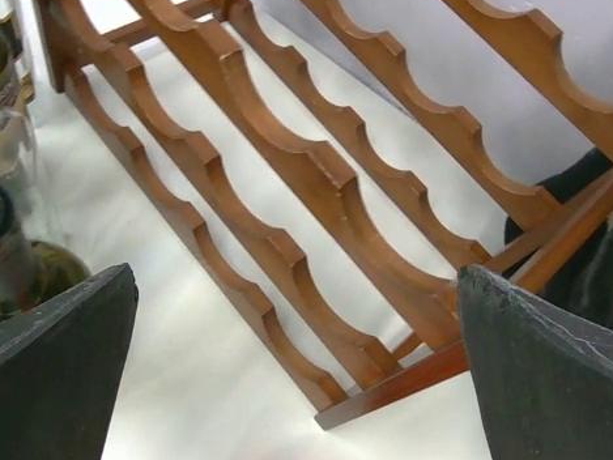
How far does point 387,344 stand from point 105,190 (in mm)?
303

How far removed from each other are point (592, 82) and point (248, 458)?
45.7 cm

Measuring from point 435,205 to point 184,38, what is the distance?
0.372 m

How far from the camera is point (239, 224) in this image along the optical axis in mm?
401

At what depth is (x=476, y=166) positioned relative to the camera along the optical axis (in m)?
0.485

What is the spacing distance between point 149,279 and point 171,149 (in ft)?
0.456

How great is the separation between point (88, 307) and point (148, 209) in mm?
432

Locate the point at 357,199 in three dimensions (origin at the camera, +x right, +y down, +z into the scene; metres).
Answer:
(0.026, -0.016, 0.292)

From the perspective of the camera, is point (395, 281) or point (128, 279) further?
point (395, 281)

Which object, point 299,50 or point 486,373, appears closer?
point 486,373

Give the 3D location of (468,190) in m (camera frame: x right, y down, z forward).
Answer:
(0.181, -0.045, 0.633)

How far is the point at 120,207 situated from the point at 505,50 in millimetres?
357

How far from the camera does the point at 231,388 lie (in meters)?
0.482

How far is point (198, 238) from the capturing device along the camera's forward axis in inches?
19.66

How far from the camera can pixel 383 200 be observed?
0.605m

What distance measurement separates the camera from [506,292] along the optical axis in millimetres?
119

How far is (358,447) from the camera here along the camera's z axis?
48.9 centimetres

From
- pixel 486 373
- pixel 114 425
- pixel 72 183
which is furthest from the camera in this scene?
pixel 72 183

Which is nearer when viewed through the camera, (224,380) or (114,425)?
(114,425)

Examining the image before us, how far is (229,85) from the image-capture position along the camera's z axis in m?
0.307

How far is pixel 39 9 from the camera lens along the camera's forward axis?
46.7 cm

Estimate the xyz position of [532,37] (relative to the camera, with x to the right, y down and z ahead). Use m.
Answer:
(0.156, -0.133, 0.386)

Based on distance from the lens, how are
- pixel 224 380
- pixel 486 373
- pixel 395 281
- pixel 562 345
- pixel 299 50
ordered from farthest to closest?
pixel 299 50, pixel 224 380, pixel 395 281, pixel 486 373, pixel 562 345
